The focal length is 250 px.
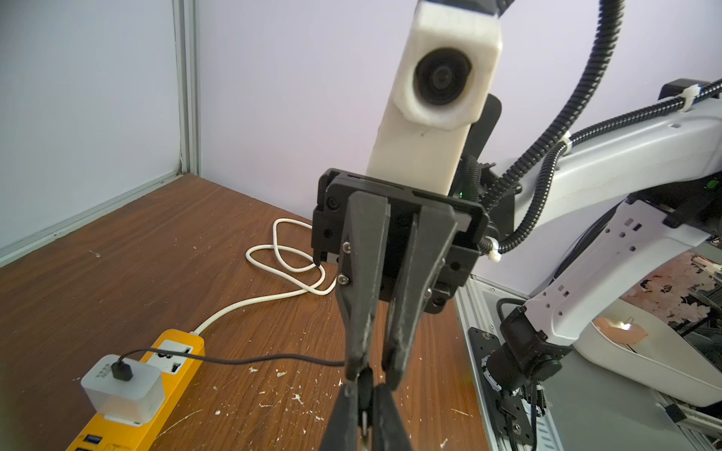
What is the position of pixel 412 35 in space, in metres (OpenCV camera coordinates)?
(0.018, -0.069, 0.088)

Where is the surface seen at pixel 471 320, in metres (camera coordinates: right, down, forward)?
(0.244, 0.156, 0.560)

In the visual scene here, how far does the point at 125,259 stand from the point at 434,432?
1.737 feet

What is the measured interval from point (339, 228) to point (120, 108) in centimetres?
53.0

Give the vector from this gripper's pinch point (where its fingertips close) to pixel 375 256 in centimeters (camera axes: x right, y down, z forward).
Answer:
(0.6, -4.5, 1.3)

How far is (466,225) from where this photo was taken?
147 mm

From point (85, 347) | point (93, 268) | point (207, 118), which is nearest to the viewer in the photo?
point (85, 347)

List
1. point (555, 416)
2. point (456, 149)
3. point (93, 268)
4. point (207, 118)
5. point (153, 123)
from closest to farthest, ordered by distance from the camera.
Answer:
point (456, 149) → point (93, 268) → point (555, 416) → point (153, 123) → point (207, 118)

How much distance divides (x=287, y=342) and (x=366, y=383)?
1.071ft

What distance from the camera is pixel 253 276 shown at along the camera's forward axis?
45.2cm

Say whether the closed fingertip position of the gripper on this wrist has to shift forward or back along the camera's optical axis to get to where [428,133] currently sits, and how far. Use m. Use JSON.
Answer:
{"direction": "forward", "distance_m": 0.027}

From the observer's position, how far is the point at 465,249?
0.146m

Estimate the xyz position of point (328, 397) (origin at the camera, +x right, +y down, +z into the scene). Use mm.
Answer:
(-44, 193, 343)

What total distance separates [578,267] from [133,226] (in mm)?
719

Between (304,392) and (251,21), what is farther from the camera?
(251,21)

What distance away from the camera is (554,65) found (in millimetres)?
437

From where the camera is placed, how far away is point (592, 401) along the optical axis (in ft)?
1.657

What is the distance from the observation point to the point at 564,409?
469mm

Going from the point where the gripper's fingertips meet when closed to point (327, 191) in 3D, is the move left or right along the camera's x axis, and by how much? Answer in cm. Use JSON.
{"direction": "left", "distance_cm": 1.9}

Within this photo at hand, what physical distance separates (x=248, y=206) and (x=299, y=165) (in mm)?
153

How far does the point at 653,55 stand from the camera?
40.9cm

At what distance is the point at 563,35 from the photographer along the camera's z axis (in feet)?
1.367

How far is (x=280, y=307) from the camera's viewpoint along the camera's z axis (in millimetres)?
423

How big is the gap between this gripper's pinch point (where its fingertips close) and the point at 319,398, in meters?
0.287

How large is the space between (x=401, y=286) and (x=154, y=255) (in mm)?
482

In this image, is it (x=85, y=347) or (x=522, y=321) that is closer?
(x=85, y=347)

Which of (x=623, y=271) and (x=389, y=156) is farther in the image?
(x=623, y=271)
